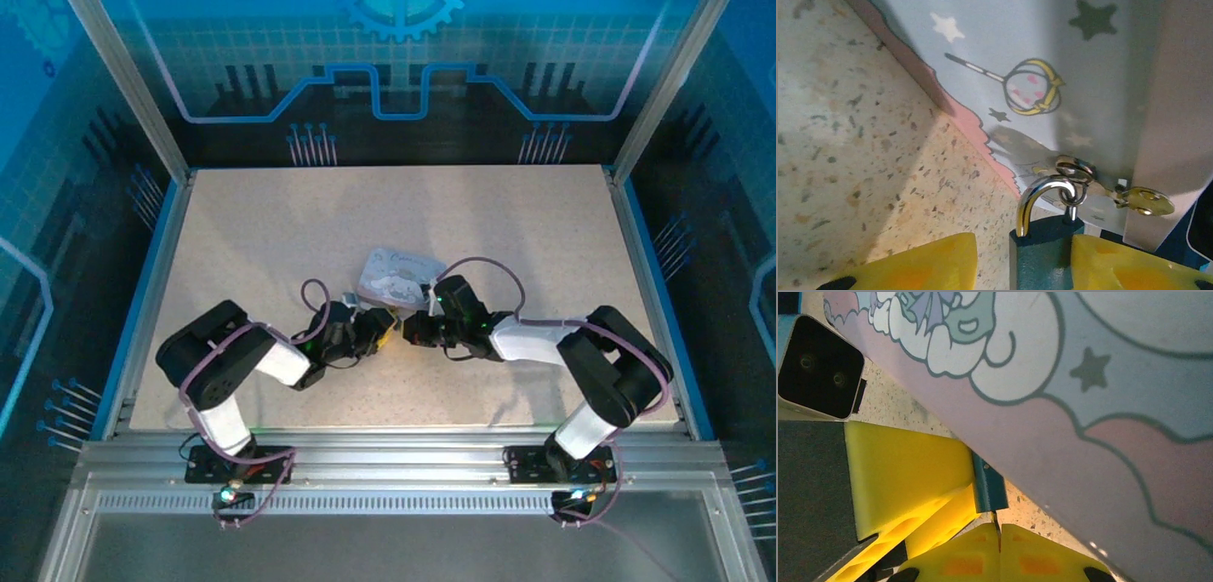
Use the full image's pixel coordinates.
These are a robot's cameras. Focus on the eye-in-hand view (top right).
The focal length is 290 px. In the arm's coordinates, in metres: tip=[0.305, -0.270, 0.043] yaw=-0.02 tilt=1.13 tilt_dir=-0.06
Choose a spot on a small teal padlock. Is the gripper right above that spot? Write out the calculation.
Small teal padlock: pixel (1042, 265)
Where the gripper would land: (1023, 248)
Offset right in the image: about 0.000 m
Offset up in the image: about -0.003 m
Image right, in the arm's axes = (cos(yaw), sin(yaw)) = (cos(-0.02), sin(-0.02)) = (1.000, -0.020)
Image up, in the arm's axes = (-sin(yaw), cos(yaw)) = (0.020, 1.000)
Move = offset right * image right + offset up * image up = 0.000 * (1.000, -0.020) + (-0.003) * (0.020, 1.000) = (0.000, -0.003) m
New position = tip + move = (0.305, -0.270) + (0.000, -0.003) = (0.305, -0.273) m
Distance to move = sqrt(0.000^2 + (-0.003)^2) = 0.003 m
Lined up (within 0.02 m)? 0.003 < 0.02, so yes
